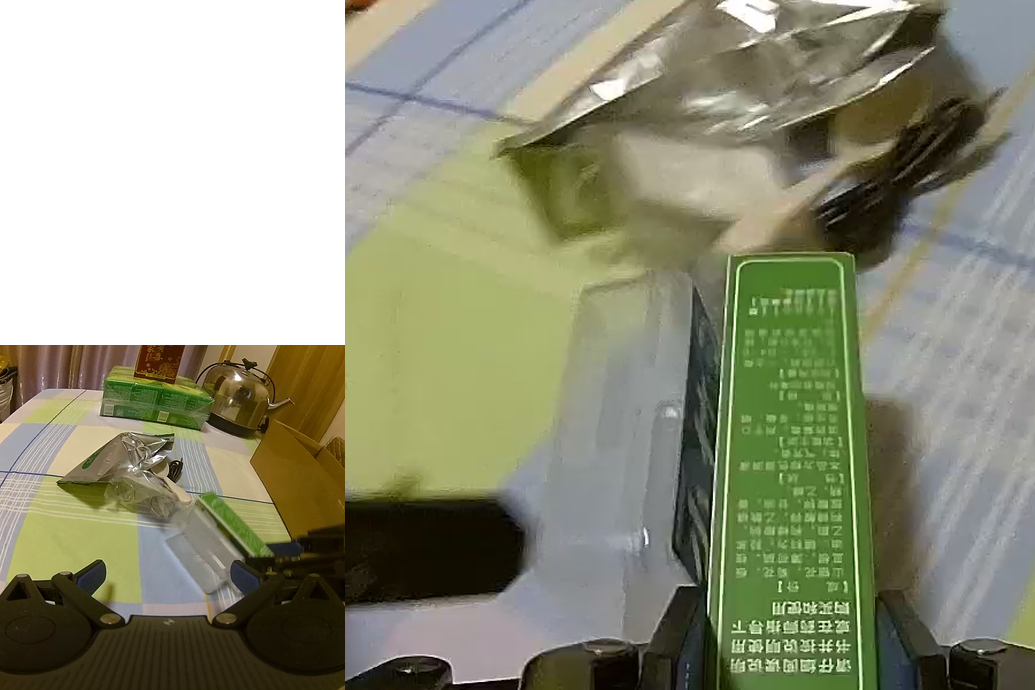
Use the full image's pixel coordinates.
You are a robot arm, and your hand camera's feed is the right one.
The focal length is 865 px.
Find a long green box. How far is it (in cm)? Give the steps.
Location: (791, 482)
Edges: (713, 487), (870, 485)
Apparent size = √((870 - 713)² + (487 - 485)²) = 157 px
Physical size ≈ 2.4 cm
Depth = focal length × physical size / apparent size = 865 × 2.4 / 157 = 13.2 cm
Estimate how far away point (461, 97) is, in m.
0.38
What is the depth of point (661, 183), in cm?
24.1
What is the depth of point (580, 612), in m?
0.21
